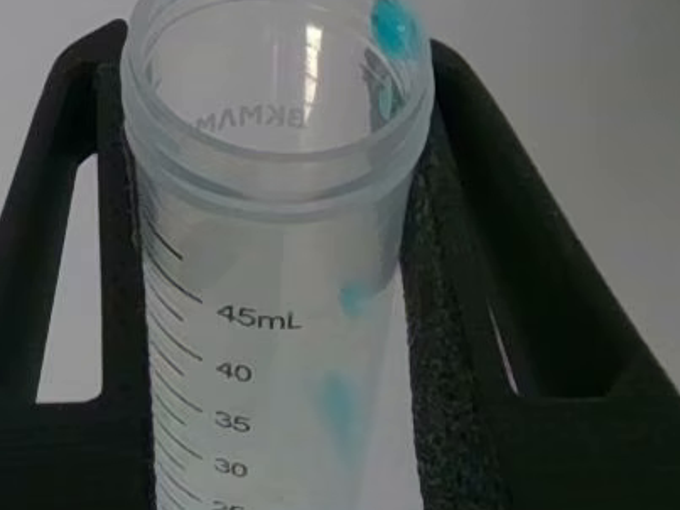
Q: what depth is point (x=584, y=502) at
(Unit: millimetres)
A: 77 millimetres
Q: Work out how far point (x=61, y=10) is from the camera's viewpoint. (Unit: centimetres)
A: 37.9 centimetres
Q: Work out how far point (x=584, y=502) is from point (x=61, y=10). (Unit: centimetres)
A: 34.1 centimetres
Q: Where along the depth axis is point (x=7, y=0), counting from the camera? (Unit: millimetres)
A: 381 millimetres
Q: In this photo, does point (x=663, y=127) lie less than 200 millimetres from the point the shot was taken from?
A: no
